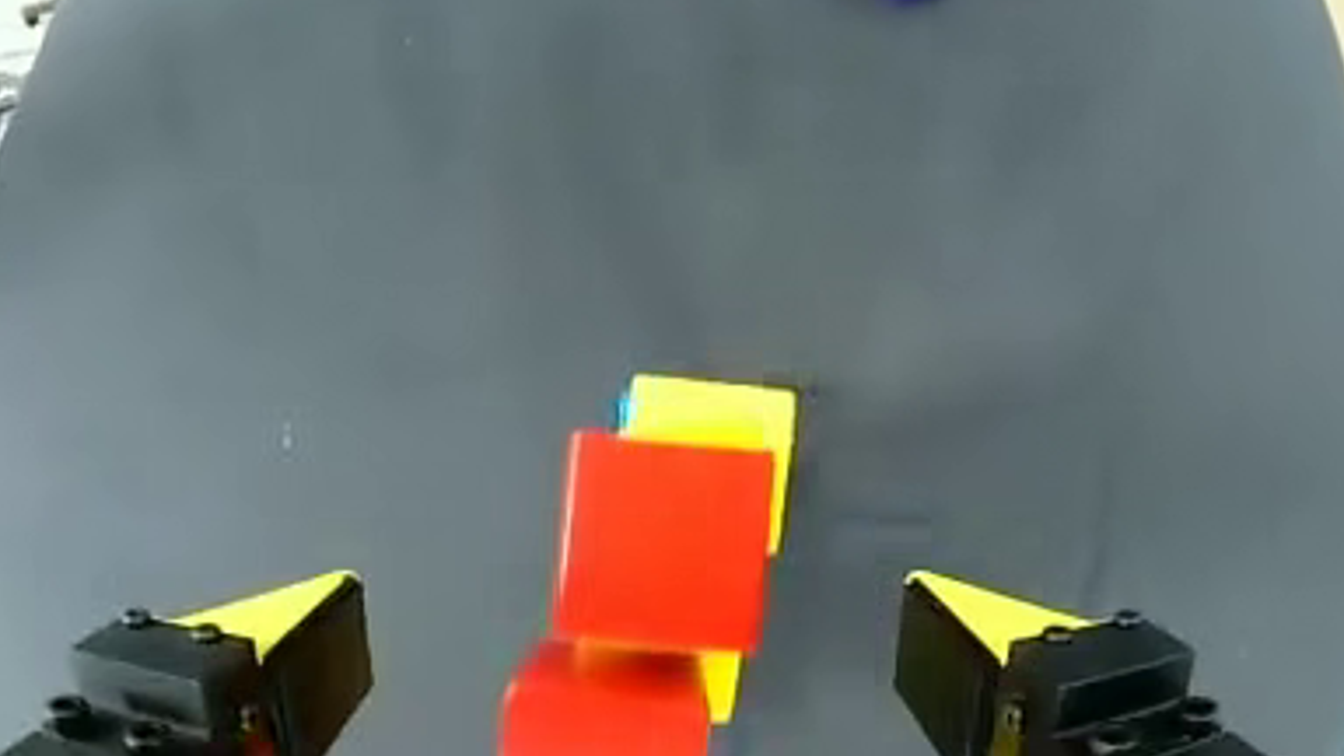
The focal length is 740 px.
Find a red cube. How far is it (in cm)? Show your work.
Pixel: (663, 558)
Endpoints: (564, 535), (766, 557)
Size in pixels = sqrt((766 - 564)^2 + (557 - 535)^2) = 203 px
Real size ≈ 2.9 cm
Depth = focal length * real size / size in pixels = 740 * 2.9 / 203 = 10.6 cm
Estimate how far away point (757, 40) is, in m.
0.247
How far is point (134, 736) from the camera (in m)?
0.050
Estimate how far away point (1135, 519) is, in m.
0.208
